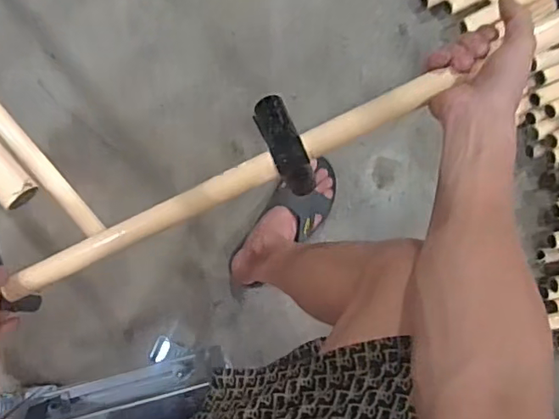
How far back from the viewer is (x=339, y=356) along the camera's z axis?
472mm

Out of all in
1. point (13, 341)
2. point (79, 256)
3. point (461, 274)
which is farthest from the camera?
point (13, 341)

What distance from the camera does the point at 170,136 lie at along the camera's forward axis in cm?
96.2

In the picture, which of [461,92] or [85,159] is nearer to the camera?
[461,92]

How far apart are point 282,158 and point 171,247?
41.7cm

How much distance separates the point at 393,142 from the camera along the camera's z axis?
0.994 metres

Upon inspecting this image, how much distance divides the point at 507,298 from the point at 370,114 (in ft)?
0.769

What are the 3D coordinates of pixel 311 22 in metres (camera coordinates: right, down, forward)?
(0.049, -0.311, 0.993)

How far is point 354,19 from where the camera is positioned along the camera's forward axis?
3.300 ft

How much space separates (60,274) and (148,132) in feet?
1.400

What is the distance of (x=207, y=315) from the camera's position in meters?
0.930

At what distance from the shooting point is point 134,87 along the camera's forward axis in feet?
3.110

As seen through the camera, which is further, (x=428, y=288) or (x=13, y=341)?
(x=13, y=341)

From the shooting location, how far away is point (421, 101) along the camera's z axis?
543mm

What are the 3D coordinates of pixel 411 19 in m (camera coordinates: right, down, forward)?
(0.220, -0.315, 1.014)

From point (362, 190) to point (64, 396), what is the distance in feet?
1.944

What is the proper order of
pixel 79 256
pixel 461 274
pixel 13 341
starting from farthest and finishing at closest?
pixel 13 341 → pixel 79 256 → pixel 461 274

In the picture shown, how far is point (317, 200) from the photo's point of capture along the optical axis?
93.3 centimetres

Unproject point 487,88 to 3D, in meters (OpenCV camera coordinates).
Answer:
(0.178, -0.101, 0.513)

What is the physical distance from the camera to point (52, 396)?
740 millimetres

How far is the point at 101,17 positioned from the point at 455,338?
80.8 cm

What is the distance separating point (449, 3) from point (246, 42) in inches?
13.46

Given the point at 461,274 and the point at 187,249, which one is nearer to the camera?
the point at 461,274
